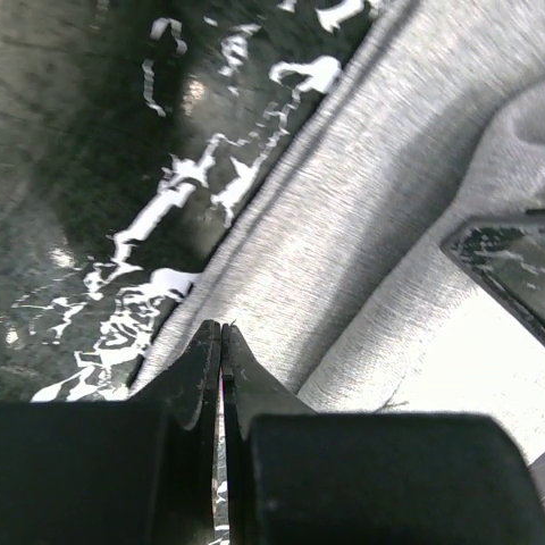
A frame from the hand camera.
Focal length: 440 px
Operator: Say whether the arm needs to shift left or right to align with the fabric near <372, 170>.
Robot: right
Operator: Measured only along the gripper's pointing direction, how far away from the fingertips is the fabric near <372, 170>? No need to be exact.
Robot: 4 centimetres
